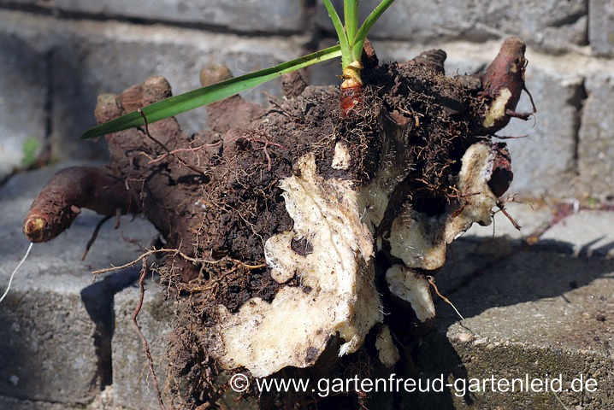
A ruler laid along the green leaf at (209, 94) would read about 5.8 inches.
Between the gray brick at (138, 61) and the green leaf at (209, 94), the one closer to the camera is the green leaf.
